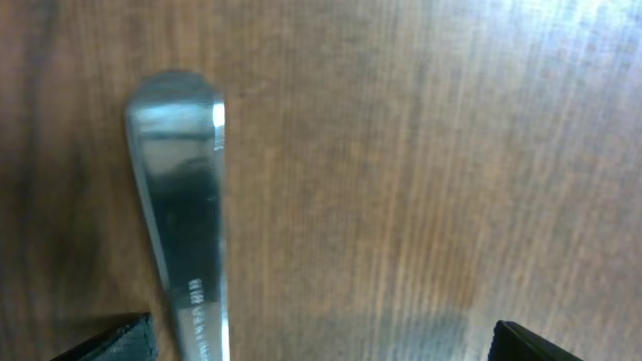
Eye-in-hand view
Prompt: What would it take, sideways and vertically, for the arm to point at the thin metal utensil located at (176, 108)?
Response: Just 3 cm to the left and 6 cm up.

